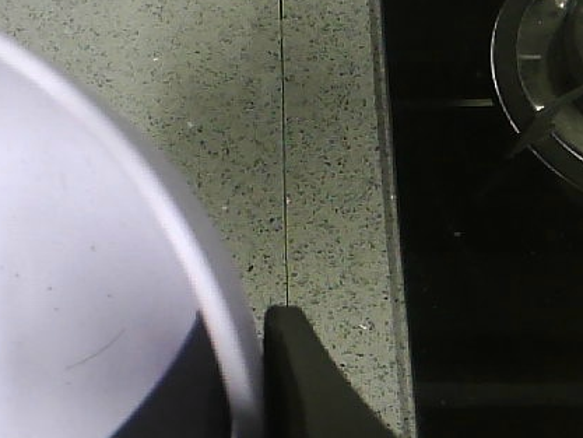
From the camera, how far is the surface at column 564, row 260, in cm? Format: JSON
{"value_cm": 36.9}
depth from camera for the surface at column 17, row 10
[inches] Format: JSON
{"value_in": 16.9}
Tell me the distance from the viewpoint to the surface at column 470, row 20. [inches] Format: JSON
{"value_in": 16.6}
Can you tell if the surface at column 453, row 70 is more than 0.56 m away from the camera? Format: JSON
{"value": false}
